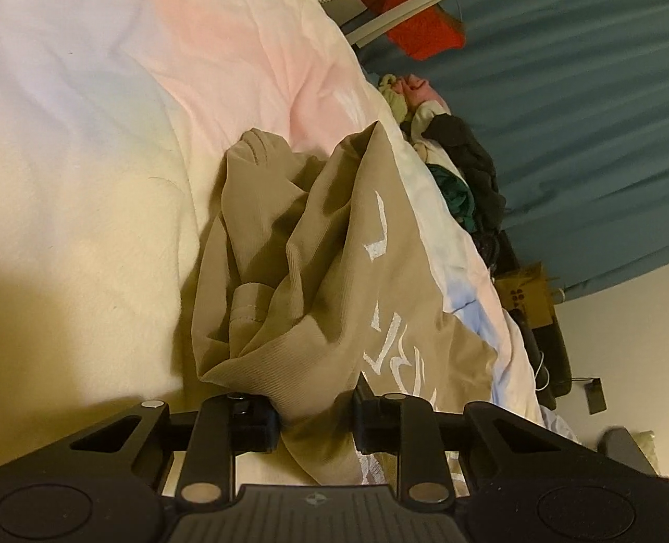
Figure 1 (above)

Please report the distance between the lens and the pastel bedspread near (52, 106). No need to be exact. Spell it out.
eleven centimetres
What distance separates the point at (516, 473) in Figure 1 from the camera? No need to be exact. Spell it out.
six centimetres
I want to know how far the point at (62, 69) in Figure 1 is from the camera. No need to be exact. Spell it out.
twelve centimetres
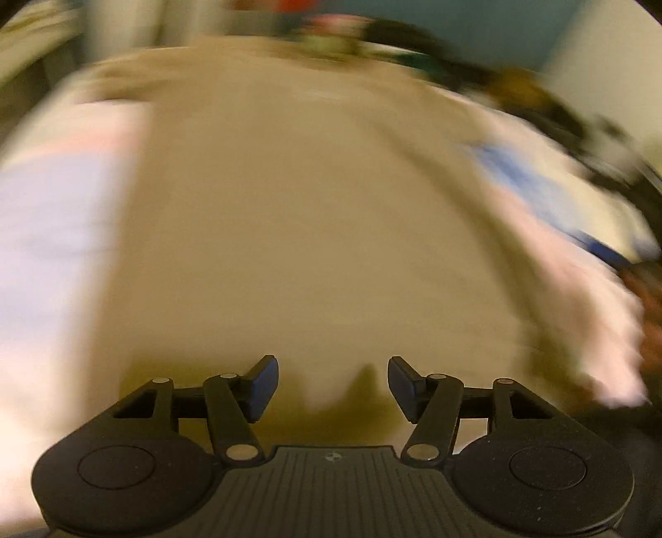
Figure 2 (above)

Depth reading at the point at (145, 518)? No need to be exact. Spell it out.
four centimetres
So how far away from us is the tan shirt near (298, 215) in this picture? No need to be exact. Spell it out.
twenty-five centimetres
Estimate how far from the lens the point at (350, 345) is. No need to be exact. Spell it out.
twenty centimetres
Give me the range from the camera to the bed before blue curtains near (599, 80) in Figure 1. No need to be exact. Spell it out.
one hundred eighteen centimetres
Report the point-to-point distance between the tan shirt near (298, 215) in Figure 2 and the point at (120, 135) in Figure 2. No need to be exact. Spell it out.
twenty-three centimetres
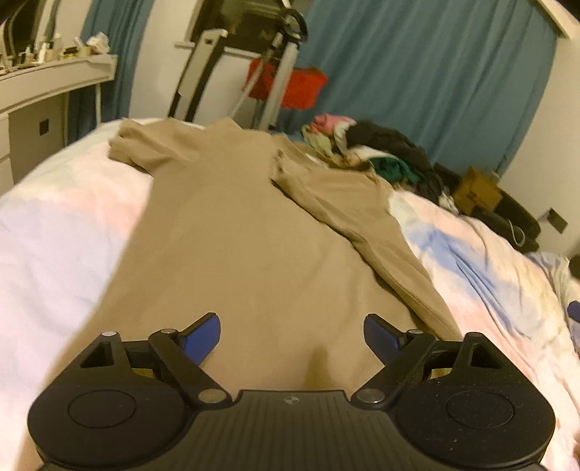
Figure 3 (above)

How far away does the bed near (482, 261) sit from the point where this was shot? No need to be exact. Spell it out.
fifty centimetres
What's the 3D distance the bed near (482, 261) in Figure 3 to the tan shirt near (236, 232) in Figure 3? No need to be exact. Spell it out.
fifty-four centimetres
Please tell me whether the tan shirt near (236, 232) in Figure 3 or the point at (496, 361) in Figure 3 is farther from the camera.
the tan shirt near (236, 232) in Figure 3
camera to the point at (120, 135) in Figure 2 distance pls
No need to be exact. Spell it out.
twenty-five centimetres
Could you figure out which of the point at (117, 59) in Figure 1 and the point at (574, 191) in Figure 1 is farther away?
the point at (574, 191) in Figure 1
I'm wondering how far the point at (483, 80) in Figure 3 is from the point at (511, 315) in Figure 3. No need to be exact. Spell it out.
one hundred fifty-nine centimetres
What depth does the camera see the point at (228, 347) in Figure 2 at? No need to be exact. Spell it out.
eighteen centimetres
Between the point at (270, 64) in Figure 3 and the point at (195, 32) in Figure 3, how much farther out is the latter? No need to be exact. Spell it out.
twenty-five centimetres
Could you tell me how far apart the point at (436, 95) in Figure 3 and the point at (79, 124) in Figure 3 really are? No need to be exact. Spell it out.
two hundred seventeen centimetres
